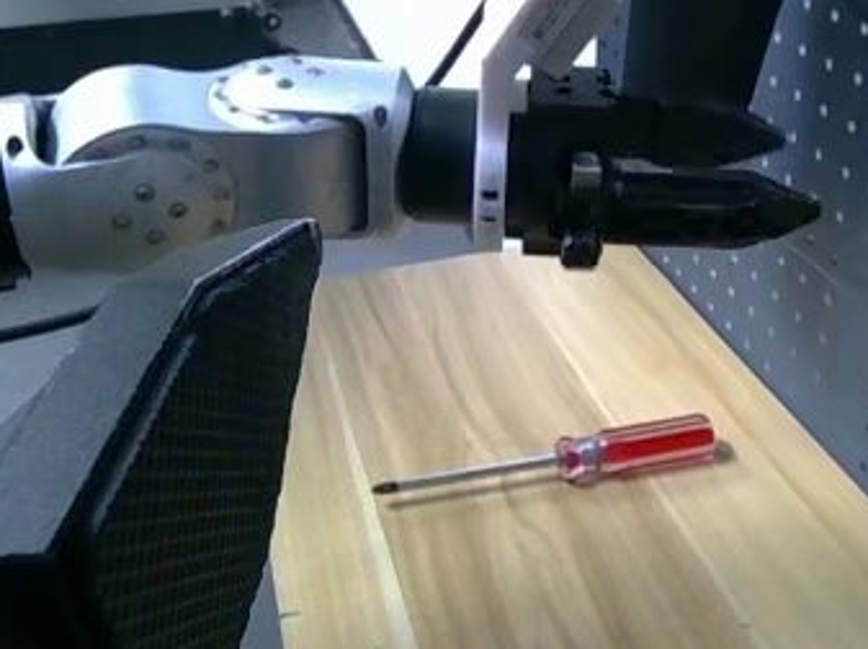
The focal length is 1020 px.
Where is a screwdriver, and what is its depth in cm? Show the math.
Location: (668, 441)
Endpoints: (388, 494), (715, 434)
Apparent span = √((715 − 388)² + (494 − 434)²) = 332 px
Real span ≈ 17.5 cm
Distance from the camera = focal length × real span / apparent span = 1020 × 17.5 / 332 = 53.8 cm
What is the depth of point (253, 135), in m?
0.30
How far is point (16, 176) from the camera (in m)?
0.29
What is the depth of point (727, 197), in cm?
35.1
